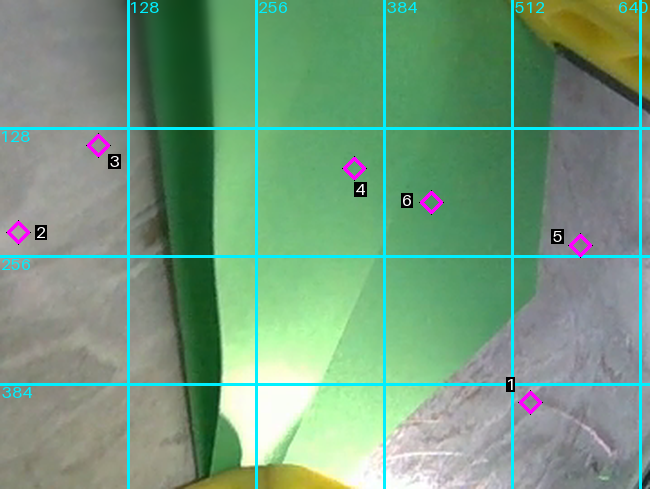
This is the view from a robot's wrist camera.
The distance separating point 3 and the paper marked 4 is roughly four centimetres.
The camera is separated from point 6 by eleven centimetres.
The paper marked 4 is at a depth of nine centimetres.
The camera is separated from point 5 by eighteen centimetres.
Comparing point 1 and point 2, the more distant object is point 1.
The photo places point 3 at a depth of six centimetres.
